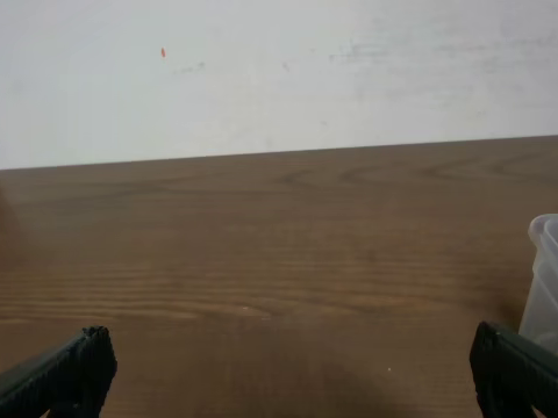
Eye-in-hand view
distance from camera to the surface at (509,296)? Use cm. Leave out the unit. 31.9
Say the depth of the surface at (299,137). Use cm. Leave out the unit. 60.9
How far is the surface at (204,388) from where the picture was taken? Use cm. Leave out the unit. 27.3
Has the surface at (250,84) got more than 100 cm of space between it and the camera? no
